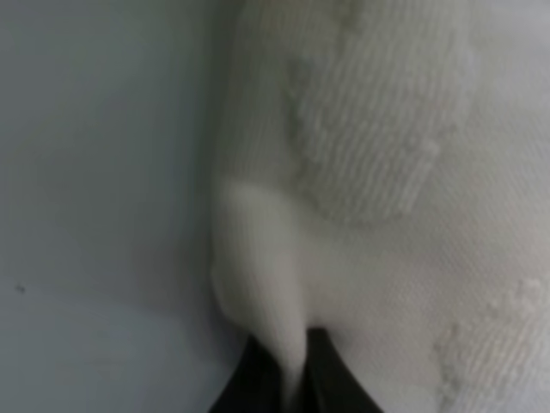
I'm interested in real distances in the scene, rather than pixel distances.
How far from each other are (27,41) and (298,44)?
0.048 meters

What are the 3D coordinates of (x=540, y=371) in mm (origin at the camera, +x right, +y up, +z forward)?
(58, -35, 113)

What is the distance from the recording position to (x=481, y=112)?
9.7cm

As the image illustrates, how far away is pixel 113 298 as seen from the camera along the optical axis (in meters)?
0.108

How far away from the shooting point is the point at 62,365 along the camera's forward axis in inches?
4.44

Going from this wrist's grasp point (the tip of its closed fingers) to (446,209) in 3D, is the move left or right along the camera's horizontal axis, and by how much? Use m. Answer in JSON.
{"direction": "right", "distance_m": 0.029}

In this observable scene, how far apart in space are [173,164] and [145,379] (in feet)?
0.159

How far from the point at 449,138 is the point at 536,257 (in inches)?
1.24

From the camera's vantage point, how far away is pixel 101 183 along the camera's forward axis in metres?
0.100

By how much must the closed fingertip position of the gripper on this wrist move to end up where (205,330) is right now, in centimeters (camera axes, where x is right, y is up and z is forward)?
(-1.9, 0.5, -0.8)

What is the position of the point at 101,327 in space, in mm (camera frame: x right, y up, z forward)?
(-36, -25, 110)

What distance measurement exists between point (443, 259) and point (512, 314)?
0.064 ft

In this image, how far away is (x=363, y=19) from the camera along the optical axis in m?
0.091

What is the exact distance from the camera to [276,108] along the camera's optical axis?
96 mm

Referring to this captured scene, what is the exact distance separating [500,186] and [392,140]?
0.024 metres

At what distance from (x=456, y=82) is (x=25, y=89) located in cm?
7.8

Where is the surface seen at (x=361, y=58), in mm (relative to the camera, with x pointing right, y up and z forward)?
(16, 27, 92)

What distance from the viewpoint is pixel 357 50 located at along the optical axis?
3.62 inches

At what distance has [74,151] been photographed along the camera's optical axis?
0.323ft

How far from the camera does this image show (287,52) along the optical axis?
3.66 inches

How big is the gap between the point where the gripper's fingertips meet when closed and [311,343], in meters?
0.016
